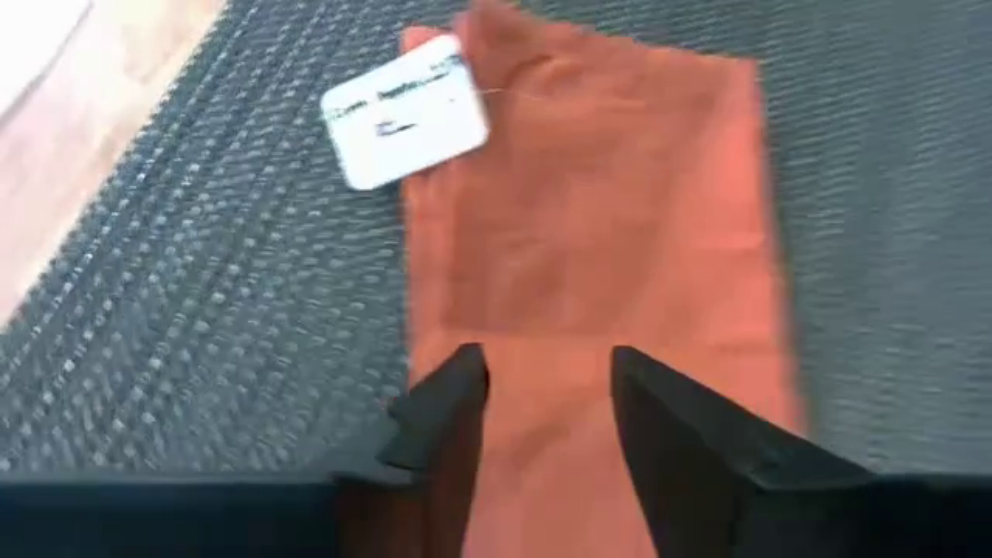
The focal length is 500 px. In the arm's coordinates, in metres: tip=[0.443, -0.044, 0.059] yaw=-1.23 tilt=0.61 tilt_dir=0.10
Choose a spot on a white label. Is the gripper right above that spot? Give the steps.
White label: at (405, 115)
Where the gripper would land: (504, 383)
Error right in the picture ~ -0.035 m
Error up in the picture ~ 0.091 m
Picture right, in the arm's axes = (cos(yaw), sin(yaw)) = (cos(-1.23), sin(-1.23)) = (0.334, -0.942)
Picture up, in the arm's axes = (-sin(yaw), cos(yaw)) = (0.942, 0.334)
Move = error right * picture right + error up * picture up = -0.035 * (0.334, -0.942) + 0.091 * (0.942, 0.334) = (0.074, 0.063) m
New position = tip + move = (0.443, -0.044) + (0.074, 0.063) = (0.517, 0.019) m
Distance to move = sqrt(0.074**2 + 0.063**2) = 0.097 m
Lined up (within 0.02 m)? 0.097 >= 0.02, so no
